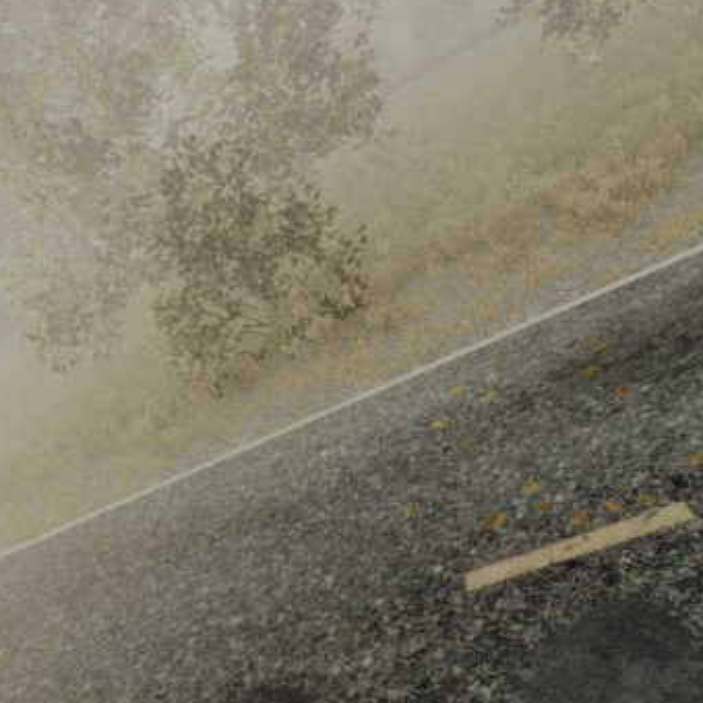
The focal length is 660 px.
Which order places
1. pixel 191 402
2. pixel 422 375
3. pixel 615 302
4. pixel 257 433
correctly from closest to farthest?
pixel 615 302 → pixel 422 375 → pixel 257 433 → pixel 191 402

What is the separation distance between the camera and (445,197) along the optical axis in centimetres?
1415

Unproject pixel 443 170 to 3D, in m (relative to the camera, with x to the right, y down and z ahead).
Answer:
(1.99, -3.95, 15.43)

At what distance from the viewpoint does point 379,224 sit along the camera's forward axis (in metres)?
14.4

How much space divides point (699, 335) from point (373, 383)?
12.6 feet

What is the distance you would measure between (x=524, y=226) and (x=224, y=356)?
4.91m

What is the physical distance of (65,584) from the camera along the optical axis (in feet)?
24.5

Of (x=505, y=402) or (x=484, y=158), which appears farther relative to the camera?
(x=484, y=158)

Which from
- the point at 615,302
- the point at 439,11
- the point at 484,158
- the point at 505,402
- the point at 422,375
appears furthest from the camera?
the point at 439,11

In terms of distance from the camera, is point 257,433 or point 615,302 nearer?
point 615,302

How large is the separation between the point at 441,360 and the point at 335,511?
2587 millimetres

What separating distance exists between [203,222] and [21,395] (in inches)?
372

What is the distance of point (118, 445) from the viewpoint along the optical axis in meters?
11.0

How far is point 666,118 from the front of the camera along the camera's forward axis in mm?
11319

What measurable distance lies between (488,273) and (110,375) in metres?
9.16

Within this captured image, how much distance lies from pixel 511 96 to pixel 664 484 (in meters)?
15.3

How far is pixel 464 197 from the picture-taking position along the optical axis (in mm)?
12933

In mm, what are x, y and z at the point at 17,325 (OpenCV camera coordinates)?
(-10384, -754, 20034)

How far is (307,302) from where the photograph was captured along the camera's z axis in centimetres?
1170

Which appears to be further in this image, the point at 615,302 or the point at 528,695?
the point at 615,302

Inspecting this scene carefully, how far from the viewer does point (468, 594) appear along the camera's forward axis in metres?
4.58

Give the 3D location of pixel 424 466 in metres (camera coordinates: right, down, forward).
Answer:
(0.67, 1.09, 6.16)

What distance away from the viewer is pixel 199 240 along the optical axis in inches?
358
